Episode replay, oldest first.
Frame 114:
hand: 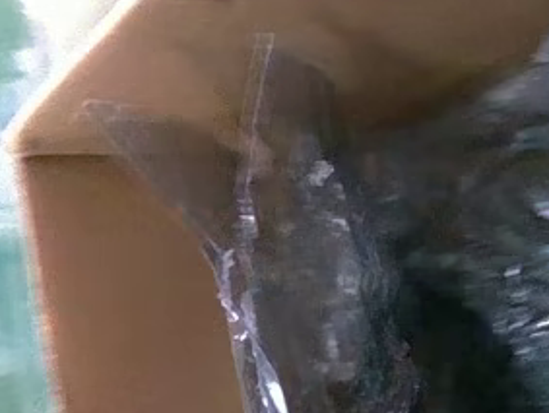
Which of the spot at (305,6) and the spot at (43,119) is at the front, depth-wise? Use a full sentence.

Looking at the spot at (305,6) and the spot at (43,119), the camera sits closer to the spot at (305,6).

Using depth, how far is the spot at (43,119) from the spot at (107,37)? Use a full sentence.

A string stretched from the spot at (43,119) to the spot at (107,37) would measure 5.7 cm.

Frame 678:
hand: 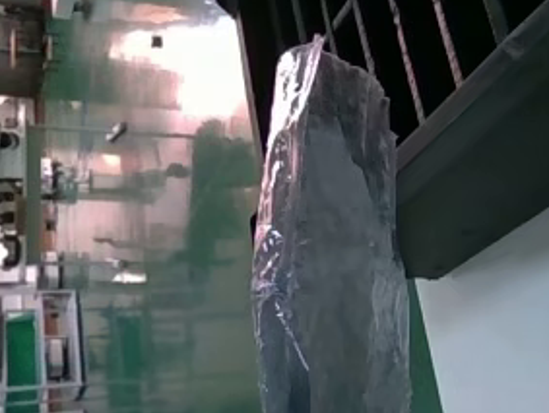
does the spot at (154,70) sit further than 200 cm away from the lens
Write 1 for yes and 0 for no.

1

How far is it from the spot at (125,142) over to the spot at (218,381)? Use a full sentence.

As the crow flies, the spot at (125,142) to the spot at (218,381) is 215.4 cm.

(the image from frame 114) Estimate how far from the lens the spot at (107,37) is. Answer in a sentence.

The camera's distance to the spot at (107,37) comes out to 19.0 cm.

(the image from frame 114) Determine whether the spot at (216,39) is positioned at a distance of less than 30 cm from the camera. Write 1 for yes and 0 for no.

1

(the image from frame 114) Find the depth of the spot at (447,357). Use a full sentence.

Relative to the camera, the spot at (447,357) sits at a depth of 28.5 cm.

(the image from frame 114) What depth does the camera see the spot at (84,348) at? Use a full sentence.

The estimated depth of the spot at (84,348) from the camera is 24.6 cm.

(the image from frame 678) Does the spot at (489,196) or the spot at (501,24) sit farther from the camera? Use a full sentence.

From the camera's viewpoint, the farther of the spot at (489,196) and the spot at (501,24) is the spot at (489,196).

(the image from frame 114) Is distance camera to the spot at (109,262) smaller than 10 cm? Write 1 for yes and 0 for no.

0

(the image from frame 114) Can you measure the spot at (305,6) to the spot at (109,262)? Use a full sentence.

The Euclidean distance from the spot at (305,6) to the spot at (109,262) measures 11.6 cm.

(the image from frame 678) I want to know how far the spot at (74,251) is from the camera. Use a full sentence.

The distance between the lens and the spot at (74,251) is 656.1 cm.

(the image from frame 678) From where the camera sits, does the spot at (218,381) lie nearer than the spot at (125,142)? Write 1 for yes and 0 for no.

1

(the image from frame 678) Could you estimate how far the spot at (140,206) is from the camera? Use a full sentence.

The range from the camera to the spot at (140,206) is 477.0 cm.

